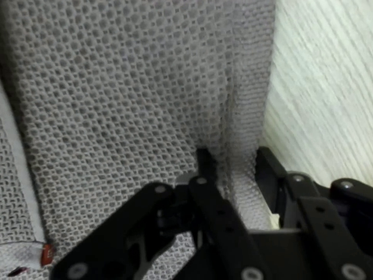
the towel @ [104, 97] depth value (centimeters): 15.9
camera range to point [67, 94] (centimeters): 15.8
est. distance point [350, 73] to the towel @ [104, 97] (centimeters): 13.5
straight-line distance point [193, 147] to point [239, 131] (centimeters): 2.8
